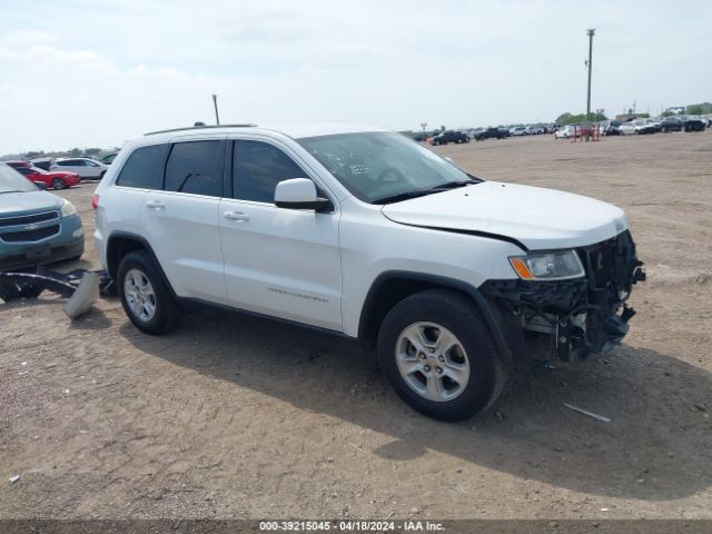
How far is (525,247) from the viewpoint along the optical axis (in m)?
3.45

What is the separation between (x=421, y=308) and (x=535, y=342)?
881 millimetres

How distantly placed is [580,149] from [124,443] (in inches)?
1449

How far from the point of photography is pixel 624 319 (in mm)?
4012

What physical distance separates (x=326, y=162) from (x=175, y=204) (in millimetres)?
1587

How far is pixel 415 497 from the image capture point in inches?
126

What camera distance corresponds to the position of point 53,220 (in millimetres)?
8789

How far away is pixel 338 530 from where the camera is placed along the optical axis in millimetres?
2986

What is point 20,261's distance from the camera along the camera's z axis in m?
8.26

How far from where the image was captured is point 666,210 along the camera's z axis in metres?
10.9

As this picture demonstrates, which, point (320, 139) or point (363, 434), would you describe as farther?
point (320, 139)

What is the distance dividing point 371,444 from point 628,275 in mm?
2045

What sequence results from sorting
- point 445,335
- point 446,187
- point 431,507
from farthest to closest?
point 446,187, point 445,335, point 431,507

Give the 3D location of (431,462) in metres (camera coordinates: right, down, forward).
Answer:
(0.43, 1.12, 3.51)

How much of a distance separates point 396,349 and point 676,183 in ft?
45.4

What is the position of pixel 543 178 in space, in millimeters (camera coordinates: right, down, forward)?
(5666, -2673, 18547)

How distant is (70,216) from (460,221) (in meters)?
7.36

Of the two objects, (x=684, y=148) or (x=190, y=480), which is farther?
(x=684, y=148)

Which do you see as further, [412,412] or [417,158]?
[417,158]

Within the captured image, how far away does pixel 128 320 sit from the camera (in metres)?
6.36

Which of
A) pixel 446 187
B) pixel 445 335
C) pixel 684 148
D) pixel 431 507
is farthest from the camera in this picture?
pixel 684 148

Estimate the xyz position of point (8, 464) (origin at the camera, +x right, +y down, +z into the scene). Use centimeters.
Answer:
(-214, 122, 378)

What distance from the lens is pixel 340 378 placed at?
15.3ft
